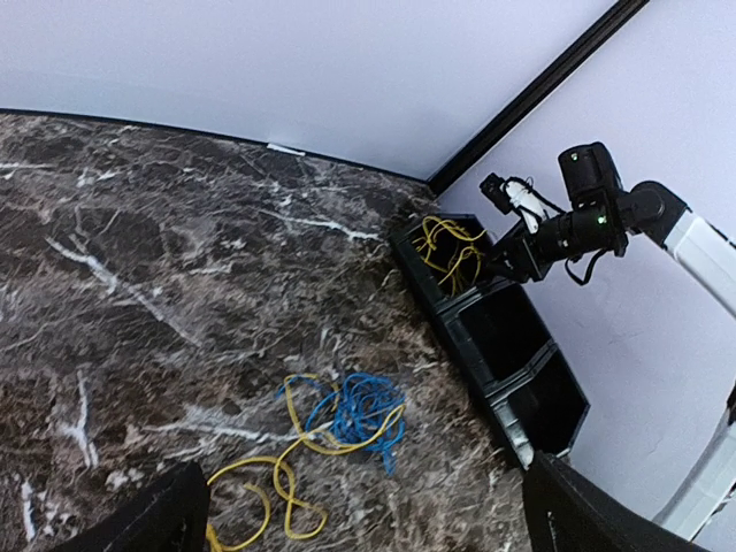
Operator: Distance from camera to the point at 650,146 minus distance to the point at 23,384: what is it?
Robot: It's 315 mm deeper.
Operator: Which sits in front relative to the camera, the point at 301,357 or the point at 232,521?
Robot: Pretty sure it's the point at 232,521.
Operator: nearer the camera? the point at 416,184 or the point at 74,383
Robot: The point at 74,383 is closer to the camera.
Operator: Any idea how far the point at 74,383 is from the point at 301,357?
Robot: Best guess: 206 mm.
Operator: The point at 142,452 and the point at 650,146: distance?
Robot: They're about 785 mm apart.
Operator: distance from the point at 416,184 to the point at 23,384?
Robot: I get 682 mm.
